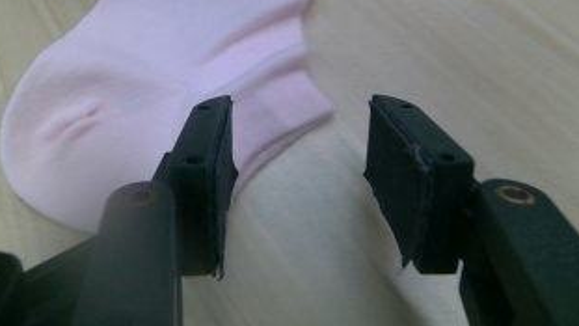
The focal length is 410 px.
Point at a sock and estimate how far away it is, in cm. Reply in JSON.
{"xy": [188, 36], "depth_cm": 14.7}
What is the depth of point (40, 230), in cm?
11.6
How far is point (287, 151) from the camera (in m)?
0.123
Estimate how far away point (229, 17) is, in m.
0.151
